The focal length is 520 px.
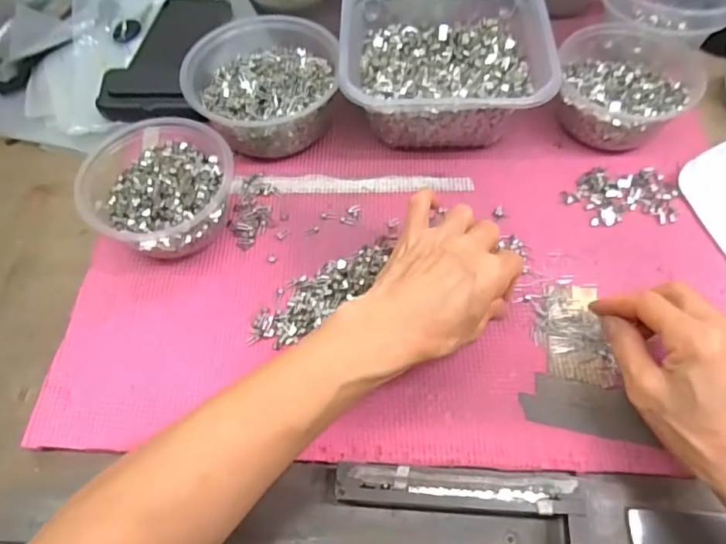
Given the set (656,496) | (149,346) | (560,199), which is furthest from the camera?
(560,199)

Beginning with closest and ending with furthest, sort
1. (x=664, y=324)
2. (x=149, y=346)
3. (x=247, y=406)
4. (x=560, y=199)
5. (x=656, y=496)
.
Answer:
(x=247, y=406)
(x=664, y=324)
(x=656, y=496)
(x=149, y=346)
(x=560, y=199)

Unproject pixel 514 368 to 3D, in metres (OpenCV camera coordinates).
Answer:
(0.107, 0.069, 0.372)

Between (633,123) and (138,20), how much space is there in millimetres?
512

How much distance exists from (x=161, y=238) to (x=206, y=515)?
213mm

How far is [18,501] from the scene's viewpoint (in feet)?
1.144

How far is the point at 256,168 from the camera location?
1.532 feet

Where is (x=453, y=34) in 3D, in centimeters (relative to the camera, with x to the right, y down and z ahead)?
(8.7, -22.8, 50.4)

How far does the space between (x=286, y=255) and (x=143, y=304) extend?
0.385ft

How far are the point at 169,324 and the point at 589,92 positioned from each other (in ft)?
1.342

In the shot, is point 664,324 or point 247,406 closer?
point 247,406

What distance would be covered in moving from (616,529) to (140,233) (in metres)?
0.386

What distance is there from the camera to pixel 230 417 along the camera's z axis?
27.4 centimetres

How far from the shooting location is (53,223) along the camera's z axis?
0.453 meters

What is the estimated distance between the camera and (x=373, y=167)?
1.547ft

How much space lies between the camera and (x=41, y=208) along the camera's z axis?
1.530 ft

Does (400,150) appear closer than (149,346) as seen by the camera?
No

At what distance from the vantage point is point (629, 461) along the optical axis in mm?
341

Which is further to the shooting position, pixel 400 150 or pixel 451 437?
pixel 400 150

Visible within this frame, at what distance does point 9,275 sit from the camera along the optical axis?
0.437 metres

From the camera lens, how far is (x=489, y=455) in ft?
1.135

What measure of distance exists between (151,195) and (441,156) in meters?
0.248

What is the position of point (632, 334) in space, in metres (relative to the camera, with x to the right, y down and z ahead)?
(0.170, 0.039, 0.333)
